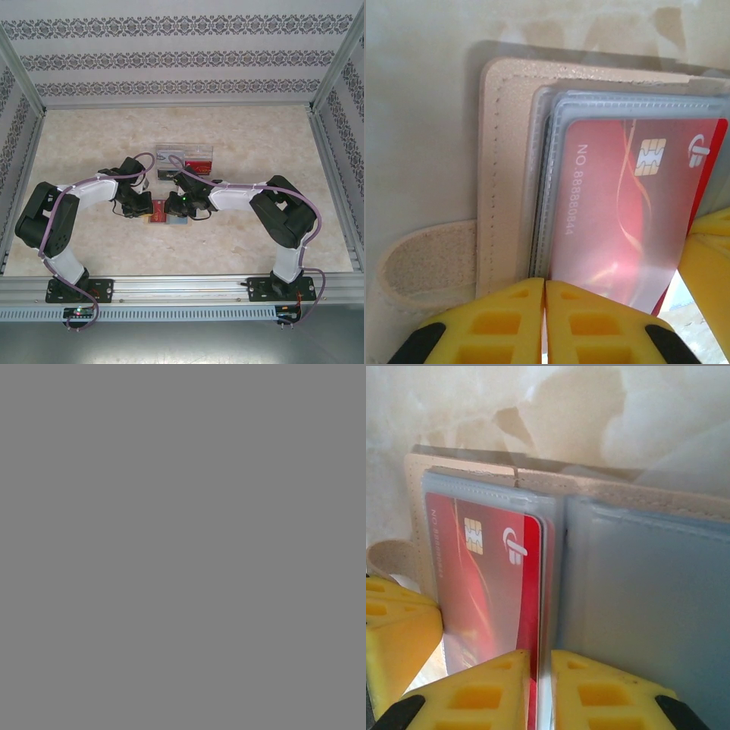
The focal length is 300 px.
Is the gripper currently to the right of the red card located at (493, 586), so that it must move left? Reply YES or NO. YES.
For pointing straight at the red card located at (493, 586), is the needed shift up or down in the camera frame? Up.
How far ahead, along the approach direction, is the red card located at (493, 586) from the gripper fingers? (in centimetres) 1.2 cm.
